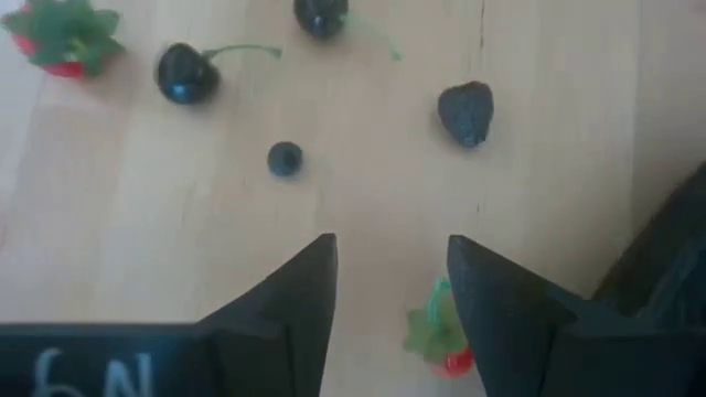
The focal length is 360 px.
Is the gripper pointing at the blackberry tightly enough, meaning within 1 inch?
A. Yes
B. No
B
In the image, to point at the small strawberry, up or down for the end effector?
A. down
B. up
A
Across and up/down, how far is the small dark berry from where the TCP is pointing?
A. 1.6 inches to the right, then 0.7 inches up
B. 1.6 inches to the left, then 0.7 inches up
B
